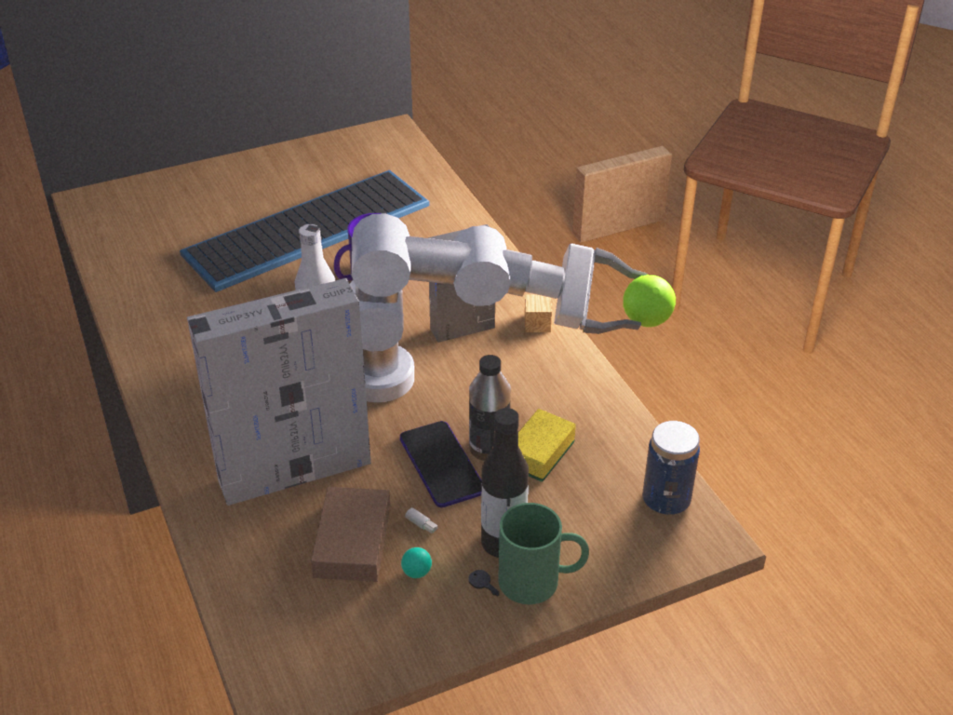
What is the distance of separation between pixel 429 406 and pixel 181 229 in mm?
645

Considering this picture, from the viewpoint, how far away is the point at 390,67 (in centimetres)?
244.3

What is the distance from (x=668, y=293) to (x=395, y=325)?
39.9cm

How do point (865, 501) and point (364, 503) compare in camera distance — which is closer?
point (364, 503)

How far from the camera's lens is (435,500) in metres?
1.719

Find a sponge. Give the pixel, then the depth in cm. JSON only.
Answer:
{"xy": [544, 442], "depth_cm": 176.3}

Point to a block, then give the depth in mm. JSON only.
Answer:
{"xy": [538, 314], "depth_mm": 1981}

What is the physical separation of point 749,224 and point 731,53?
110.3 cm

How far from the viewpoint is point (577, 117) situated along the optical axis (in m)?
4.237

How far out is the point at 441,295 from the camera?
1.925m

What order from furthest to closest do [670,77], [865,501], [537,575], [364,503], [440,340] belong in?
[670,77] → [865,501] → [440,340] → [364,503] → [537,575]

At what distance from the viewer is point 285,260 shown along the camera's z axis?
213.3 cm

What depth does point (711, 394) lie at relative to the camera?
319.1 centimetres

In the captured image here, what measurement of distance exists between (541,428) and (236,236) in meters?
0.713

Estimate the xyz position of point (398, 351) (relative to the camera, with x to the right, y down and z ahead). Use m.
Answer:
(-0.119, -0.009, 1.915)

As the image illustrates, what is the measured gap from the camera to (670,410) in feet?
10.321

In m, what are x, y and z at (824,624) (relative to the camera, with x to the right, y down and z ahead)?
(0.738, 0.566, 2.648)

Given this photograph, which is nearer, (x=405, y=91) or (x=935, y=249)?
(x=405, y=91)

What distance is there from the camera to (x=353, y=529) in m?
1.644
